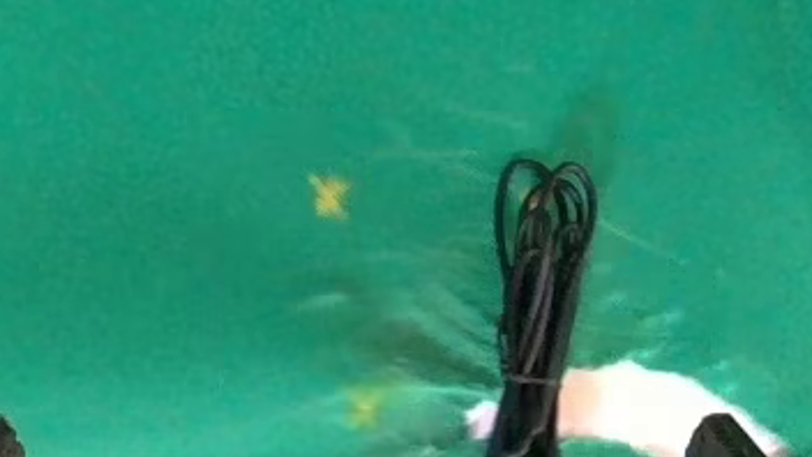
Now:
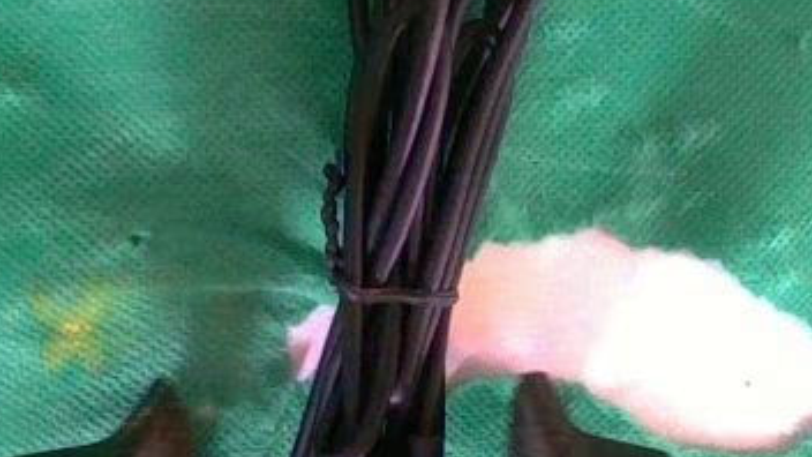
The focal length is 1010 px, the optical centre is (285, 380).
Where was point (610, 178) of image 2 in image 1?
[630, 337]
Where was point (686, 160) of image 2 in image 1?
[668, 328]
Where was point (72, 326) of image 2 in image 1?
[365, 406]
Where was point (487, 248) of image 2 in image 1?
[572, 370]
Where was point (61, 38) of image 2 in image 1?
[361, 271]
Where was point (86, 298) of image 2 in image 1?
[372, 392]
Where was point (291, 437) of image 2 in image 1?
out of view
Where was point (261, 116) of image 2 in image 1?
[455, 307]
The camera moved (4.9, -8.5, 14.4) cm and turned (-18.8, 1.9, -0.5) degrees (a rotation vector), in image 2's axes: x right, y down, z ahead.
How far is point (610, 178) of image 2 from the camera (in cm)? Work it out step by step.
In image 1: (630, 337)
Lens distortion: small
With the camera's turn undone = (630, 337) rotated by (18.8, -1.9, 0.5) degrees = (618, -7)
Disparity in y = -7 − 178 = -185 px
Pixels from centre = -7 − 380 = -387 px
Depth = (focal length × move down − pixels from centre × move ahead) ÷ disparity = (1010 × (-8.5) − (-387) × 14.4) ÷ (-185) = (-8585 − (-5572.8)) ÷ (-185) = -3012.2 ÷ (-185) = 16.3 cm
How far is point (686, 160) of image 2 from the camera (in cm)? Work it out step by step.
In image 1: (668, 328)
Lens distortion: small
With the camera's turn undone = (668, 328) rotated by (18.8, -1.9, 0.5) degrees = (659, -16)
Disparity in y = -16 − 160 = -176 px
Pixels from centre = -16 − 380 = -396 px
Depth = (focal length × move down − pixels from centre × move ahead) ÷ disparity = (1010 × (-8.5) − (-396) × 14.4) ÷ (-176) = (-8585 − (-5702.4)) ÷ (-176) = -2882.6 ÷ (-176) = 16.4 cm
